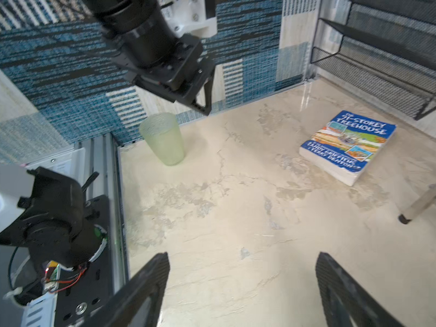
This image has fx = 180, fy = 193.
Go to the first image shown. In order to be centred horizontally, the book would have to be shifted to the left.
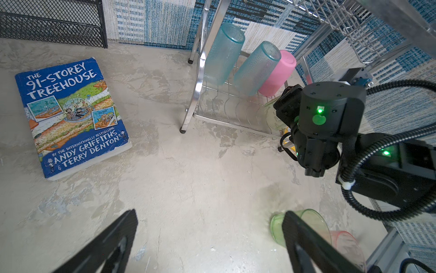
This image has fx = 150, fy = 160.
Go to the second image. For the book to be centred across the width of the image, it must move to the right.
